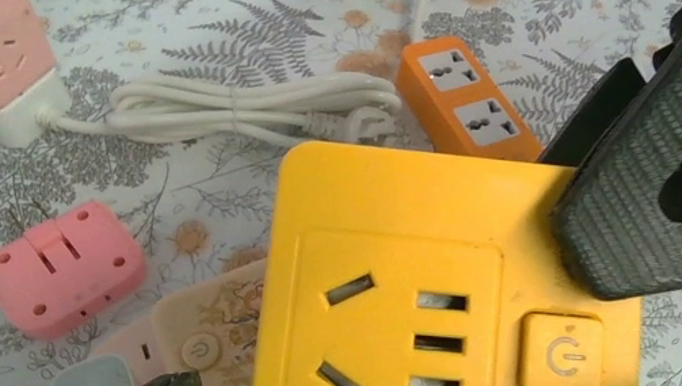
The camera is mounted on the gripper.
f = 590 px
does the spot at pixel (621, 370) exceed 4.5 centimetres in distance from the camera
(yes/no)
yes
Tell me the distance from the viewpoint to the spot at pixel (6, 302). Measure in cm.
about 30.7 centimetres
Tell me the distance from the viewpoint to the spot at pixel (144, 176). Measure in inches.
about 14.6 inches
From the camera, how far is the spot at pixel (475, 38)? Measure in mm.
about 461 millimetres
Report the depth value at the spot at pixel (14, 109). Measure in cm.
about 36.0 centimetres
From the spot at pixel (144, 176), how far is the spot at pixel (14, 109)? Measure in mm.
about 77 millimetres
